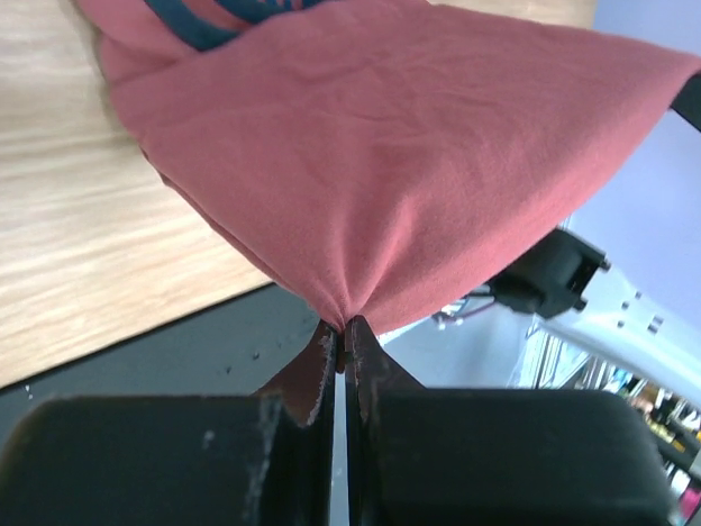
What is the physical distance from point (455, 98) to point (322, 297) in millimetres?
115

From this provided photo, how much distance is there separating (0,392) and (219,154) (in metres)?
0.202

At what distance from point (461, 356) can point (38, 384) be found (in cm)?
51.6

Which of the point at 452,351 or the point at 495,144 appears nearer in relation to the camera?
the point at 495,144

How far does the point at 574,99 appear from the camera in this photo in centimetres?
18.3

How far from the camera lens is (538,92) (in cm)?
18.8

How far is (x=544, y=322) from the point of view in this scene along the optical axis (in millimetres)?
435

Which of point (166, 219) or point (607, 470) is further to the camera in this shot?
point (166, 219)

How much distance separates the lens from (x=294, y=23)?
0.829ft

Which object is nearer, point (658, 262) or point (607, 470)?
point (607, 470)

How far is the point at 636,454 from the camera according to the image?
0.102 feet

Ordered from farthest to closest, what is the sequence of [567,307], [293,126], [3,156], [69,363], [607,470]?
[567,307] > [69,363] > [3,156] > [293,126] > [607,470]

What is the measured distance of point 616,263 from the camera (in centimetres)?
70.3

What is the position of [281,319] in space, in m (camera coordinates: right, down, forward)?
(-0.059, 0.048, 0.377)

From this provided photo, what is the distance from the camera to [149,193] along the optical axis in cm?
27.3

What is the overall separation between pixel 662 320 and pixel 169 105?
1.423 feet

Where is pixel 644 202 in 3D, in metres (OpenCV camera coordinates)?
(0.432, -0.088, 0.639)

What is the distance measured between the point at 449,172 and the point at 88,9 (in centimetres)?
19.9

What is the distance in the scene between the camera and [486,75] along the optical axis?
0.661ft

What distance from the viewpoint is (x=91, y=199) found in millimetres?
252

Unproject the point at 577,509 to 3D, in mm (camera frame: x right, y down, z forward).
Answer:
(15, 16, 29)

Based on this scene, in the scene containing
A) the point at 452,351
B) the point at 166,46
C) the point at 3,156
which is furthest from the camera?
the point at 452,351

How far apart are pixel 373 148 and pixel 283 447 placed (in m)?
0.149
